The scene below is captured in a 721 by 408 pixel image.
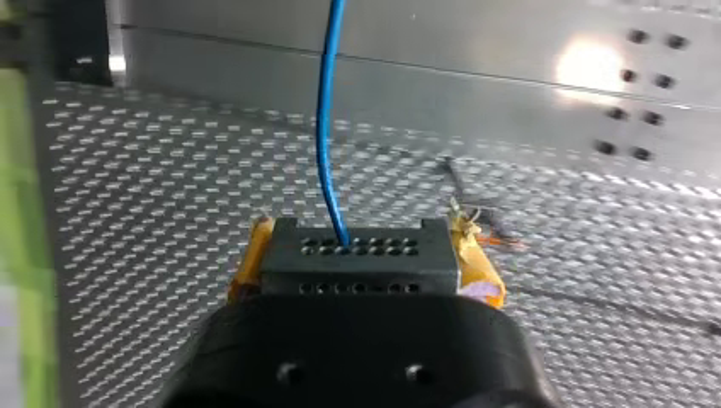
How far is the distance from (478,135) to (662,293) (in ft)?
0.766

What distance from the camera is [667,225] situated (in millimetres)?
453

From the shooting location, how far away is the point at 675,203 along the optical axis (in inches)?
17.53

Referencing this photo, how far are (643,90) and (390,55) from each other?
0.207 m

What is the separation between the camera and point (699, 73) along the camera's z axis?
40.6cm

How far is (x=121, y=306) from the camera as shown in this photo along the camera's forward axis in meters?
0.513

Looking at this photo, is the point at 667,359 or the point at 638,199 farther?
the point at 667,359

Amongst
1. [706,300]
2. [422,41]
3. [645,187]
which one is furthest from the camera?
[706,300]

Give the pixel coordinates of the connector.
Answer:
[356,255]

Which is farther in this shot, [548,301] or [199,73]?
[548,301]

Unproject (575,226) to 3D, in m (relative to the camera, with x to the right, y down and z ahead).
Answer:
(0.194, 0.016, 0.458)

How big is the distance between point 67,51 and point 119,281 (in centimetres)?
21.6

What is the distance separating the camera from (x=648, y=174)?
437 mm

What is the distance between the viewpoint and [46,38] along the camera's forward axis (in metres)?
0.423

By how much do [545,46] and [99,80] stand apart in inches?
14.49

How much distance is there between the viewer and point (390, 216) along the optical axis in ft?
1.521

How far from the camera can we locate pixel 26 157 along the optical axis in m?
0.465

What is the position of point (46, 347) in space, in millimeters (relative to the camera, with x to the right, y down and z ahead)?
(-331, 146, 540)
